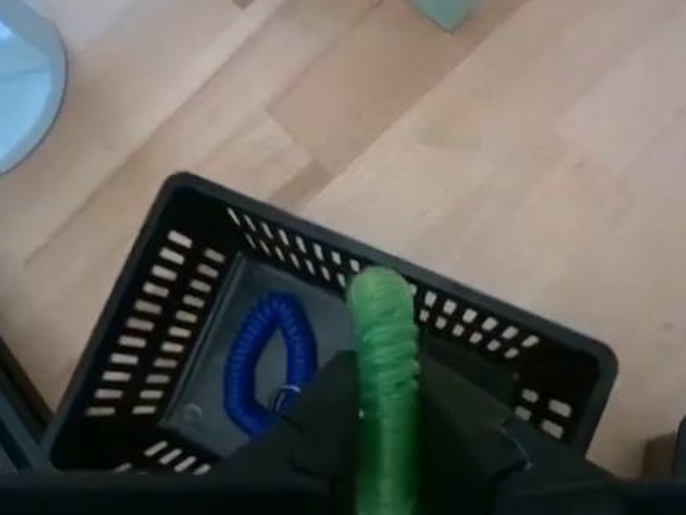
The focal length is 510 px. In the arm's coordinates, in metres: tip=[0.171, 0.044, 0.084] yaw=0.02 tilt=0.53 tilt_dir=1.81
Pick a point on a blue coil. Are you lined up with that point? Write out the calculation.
Blue coil: pixel (259, 359)
Spot straight below the gripper: (376, 374)
Offset right in the image ≈ -0.053 m
Offset up in the image ≈ 0.006 m
Image right, in the arm's axes = (cos(yaw), sin(yaw)) = (cos(0.02), sin(0.02)) = (1.000, 0.020)
Image up, in the arm's axes = (-sin(yaw), cos(yaw)) = (-0.020, 1.000)
Move = offset right × image right + offset up × image up = -0.053 × (1.000, 0.020) + 0.006 × (-0.020, 1.000) = (-0.053, 0.005) m
Target = tip + move = (0.171, 0.044) + (-0.053, 0.005) = (0.118, 0.049) m
Length of the move = √((-0.053)² + 0.005²) = 0.053 m
Lined up (within 0.02 m)? 0.053 ≥ 0.02, so no
